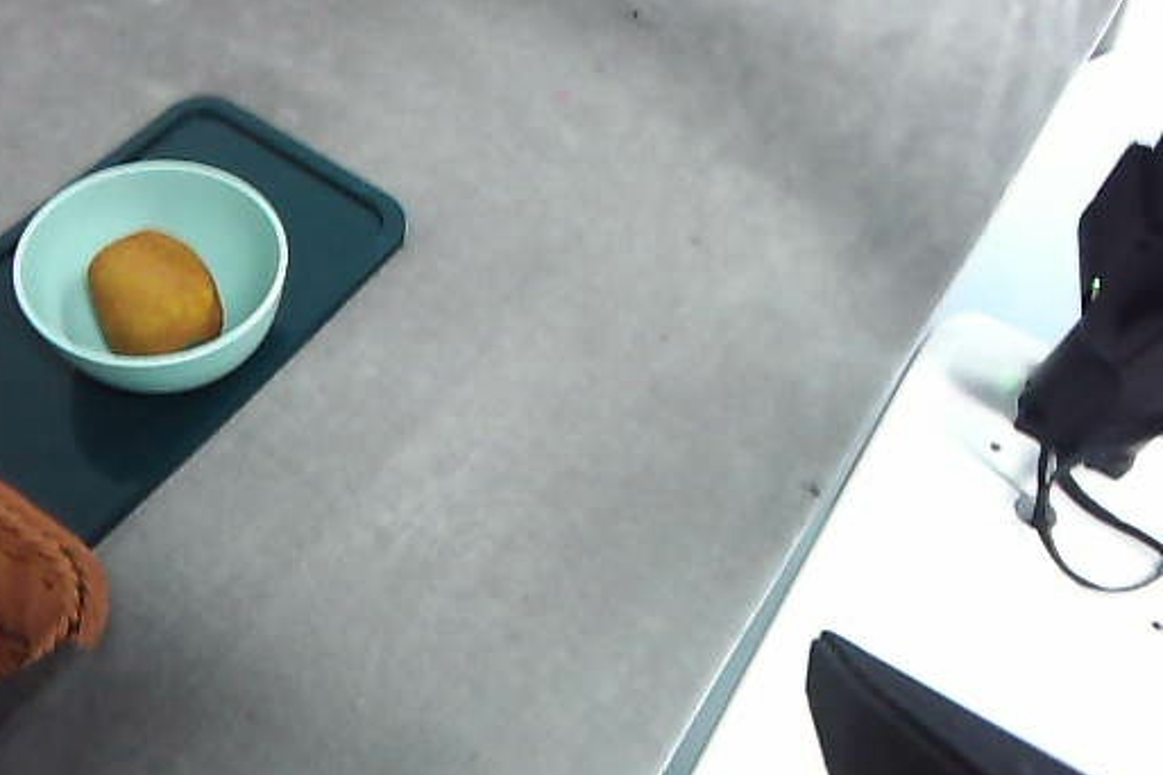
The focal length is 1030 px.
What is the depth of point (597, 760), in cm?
42.0
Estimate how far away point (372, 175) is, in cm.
59.6
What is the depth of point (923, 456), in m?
0.51
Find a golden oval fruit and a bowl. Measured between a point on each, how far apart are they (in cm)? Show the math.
Golden oval fruit: pixel (155, 293), depth ~ 47.2 cm
Bowl: pixel (53, 316), depth ~ 48.4 cm
Gap in the image plane ~ 5.2 cm
Depth gap = 48.4 - 47.2 = 1.2 cm
Straight-line distance = sqrt(gap in the image plane**2 + depth gap**2) = sqrt(5.2**2 + 1.2**2) = 5.3 cm
